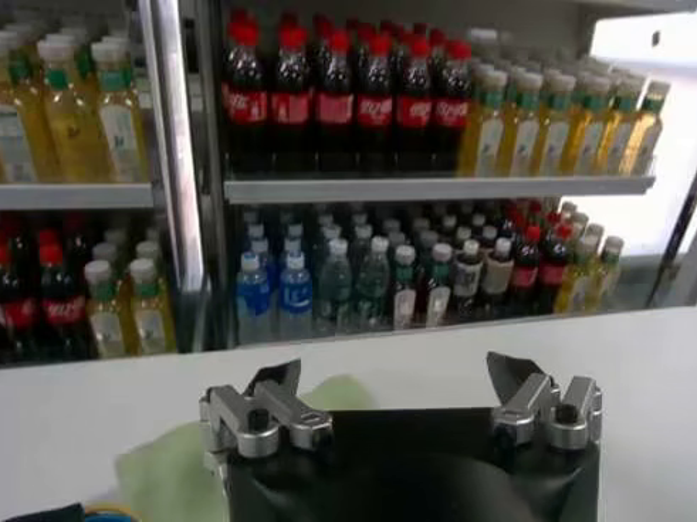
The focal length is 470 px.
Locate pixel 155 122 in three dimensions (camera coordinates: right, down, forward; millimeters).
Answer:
(-242, -174, 614)

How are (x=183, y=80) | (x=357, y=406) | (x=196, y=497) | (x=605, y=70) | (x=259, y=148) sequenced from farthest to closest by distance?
(x=605, y=70) > (x=259, y=148) > (x=183, y=80) > (x=357, y=406) > (x=196, y=497)

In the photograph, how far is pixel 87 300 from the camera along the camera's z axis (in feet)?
2.799

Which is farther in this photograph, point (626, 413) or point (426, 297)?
point (426, 297)

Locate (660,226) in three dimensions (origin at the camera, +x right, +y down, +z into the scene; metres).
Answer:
(1.150, -0.128, 1.637)

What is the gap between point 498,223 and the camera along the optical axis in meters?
1.052

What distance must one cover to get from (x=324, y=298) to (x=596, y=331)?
0.614m

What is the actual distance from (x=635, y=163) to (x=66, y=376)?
105.1 centimetres

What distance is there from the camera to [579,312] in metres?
1.038

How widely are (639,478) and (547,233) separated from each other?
810 mm

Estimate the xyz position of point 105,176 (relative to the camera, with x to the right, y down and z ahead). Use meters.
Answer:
(-0.379, -0.132, 0.769)

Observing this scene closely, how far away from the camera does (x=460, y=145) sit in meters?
0.877

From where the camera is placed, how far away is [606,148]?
2.994ft

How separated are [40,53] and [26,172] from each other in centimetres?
17.3

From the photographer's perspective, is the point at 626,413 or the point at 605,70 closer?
the point at 626,413

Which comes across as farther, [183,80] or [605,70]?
[605,70]

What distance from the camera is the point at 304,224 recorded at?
3.354ft

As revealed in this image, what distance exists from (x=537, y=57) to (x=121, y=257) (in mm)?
967

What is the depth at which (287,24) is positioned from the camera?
31.44 inches

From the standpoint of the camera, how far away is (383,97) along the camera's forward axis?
791mm

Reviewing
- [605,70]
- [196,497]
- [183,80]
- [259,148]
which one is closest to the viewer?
[196,497]

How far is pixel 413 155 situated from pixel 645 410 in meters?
0.639

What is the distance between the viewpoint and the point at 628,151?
0.928 m
